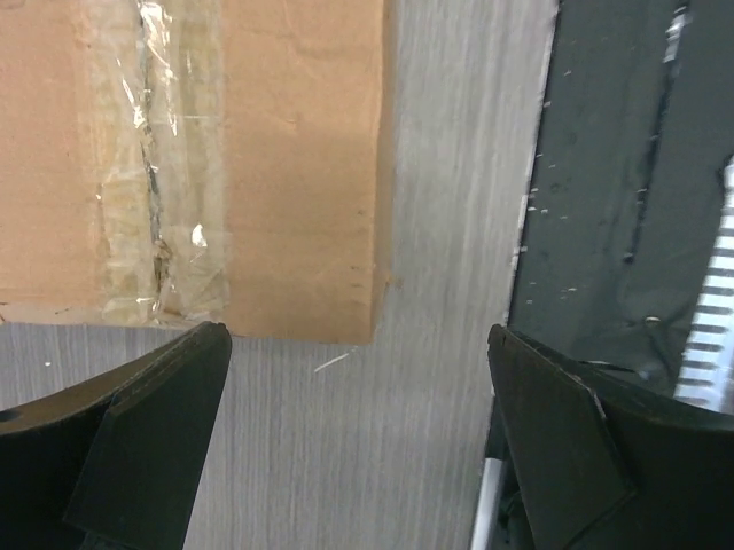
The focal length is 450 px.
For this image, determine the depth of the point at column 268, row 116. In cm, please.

It's roughly 14.9 centimeters from the lens.

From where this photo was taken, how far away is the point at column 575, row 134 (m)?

Maybe 0.238 meters.

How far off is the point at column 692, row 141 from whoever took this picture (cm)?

About 23.3 centimeters.

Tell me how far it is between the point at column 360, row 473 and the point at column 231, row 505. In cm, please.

That's roughly 9.3 centimeters.

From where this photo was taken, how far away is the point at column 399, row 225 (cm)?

Maybe 25.6 centimeters.

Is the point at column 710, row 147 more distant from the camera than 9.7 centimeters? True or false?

True.

